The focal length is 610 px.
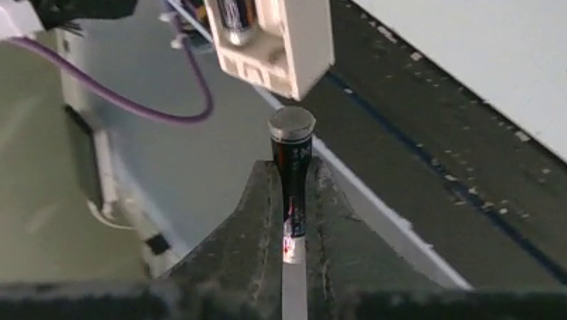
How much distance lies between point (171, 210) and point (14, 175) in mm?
1172

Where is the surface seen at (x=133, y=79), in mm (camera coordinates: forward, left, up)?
(718, 177, 96)

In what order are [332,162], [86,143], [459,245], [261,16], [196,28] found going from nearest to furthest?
[261,16]
[459,245]
[332,162]
[196,28]
[86,143]

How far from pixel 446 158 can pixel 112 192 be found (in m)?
0.662

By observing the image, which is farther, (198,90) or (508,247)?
(198,90)

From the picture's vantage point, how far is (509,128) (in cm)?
32.0

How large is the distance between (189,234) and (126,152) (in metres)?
0.158

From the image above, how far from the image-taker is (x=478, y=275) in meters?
0.381

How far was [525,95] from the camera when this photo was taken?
30.5 centimetres

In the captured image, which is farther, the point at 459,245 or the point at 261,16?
the point at 459,245

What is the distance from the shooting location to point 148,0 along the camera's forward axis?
601mm

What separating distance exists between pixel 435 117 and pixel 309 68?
21.0cm

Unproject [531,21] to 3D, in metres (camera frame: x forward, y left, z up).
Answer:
(0.285, -0.120, 0.067)

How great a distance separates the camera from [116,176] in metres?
0.913

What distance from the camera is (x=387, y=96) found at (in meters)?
0.384

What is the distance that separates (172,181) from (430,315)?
0.722 metres

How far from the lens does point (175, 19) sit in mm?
566

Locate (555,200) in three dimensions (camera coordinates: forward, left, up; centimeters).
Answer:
(31.7, -14.3, -2.1)

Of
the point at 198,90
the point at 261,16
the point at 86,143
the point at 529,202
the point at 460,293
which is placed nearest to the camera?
the point at 460,293

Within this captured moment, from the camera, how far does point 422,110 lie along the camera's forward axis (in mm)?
365

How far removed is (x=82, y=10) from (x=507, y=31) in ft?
0.912

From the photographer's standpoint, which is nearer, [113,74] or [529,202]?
[529,202]

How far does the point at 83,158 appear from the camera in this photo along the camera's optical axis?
2.934 ft
